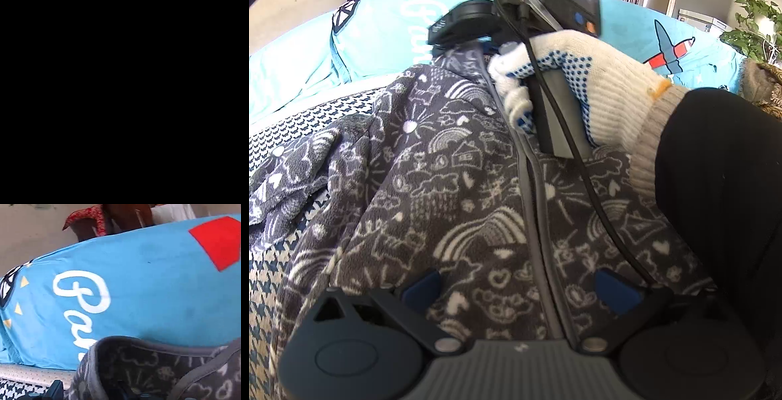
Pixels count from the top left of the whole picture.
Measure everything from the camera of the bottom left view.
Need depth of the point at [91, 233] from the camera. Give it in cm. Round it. 146 cm
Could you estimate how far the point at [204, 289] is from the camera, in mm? 205 mm
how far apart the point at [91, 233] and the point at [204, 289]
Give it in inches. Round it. 54 in
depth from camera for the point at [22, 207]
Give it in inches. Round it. 59 in
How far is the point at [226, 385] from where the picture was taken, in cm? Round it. 13 cm
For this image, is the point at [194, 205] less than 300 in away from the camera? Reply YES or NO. YES
